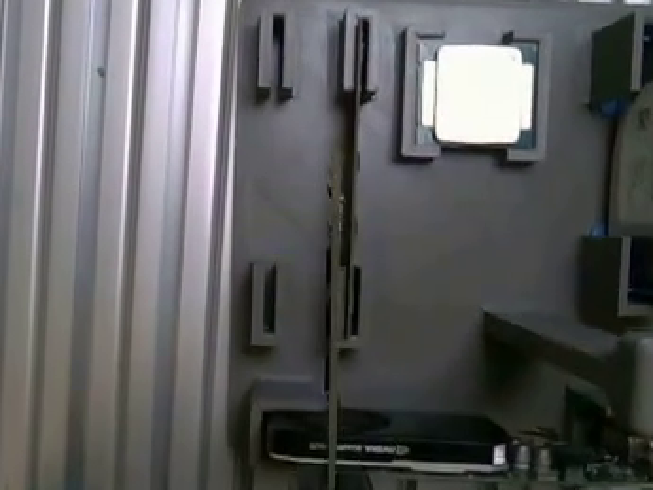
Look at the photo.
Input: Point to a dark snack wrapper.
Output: can't see any dark snack wrapper
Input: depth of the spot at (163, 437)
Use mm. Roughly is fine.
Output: 341 millimetres
